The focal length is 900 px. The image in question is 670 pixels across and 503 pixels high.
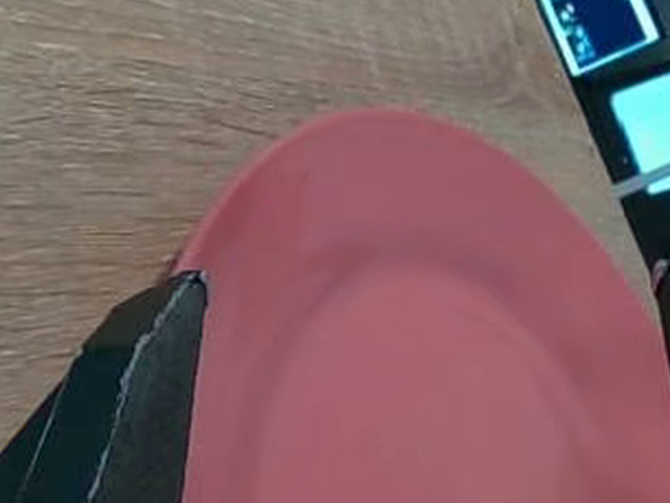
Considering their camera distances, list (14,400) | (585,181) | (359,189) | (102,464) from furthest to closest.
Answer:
(585,181) → (359,189) → (14,400) → (102,464)

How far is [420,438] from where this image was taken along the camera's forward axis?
188mm

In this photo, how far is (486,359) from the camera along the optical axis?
8.45 inches

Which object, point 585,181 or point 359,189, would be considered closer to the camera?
point 359,189

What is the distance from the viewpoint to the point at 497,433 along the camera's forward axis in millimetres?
211

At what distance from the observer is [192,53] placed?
6.84 inches

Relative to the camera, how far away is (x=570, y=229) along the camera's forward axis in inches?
9.50

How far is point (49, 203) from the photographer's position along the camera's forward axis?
135 mm

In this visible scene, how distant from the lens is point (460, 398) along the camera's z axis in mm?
204

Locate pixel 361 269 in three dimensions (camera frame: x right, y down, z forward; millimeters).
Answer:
(6, 4, 186)

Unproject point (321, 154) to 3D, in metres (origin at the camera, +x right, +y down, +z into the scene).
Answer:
(-0.003, -0.019, 0.173)

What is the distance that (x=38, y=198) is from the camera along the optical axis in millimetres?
134

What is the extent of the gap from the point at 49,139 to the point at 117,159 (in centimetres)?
1.3

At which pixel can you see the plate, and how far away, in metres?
(431, 405), 0.195 metres

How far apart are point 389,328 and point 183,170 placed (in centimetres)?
5.9

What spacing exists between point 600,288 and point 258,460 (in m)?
0.130

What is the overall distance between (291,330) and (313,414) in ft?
0.051
